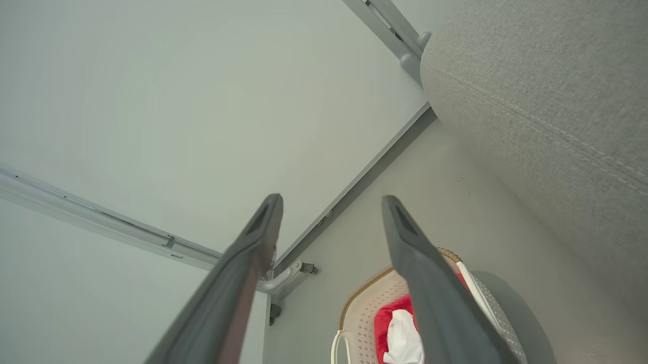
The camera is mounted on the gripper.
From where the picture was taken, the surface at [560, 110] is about 18.5 cm away.
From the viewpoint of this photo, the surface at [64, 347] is 51.4 cm away.
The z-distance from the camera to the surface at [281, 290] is 107.0 cm.
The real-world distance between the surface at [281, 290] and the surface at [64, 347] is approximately 69.2 cm.
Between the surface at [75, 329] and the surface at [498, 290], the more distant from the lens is the surface at [75, 329].
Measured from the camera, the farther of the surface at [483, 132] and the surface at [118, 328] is the surface at [118, 328].
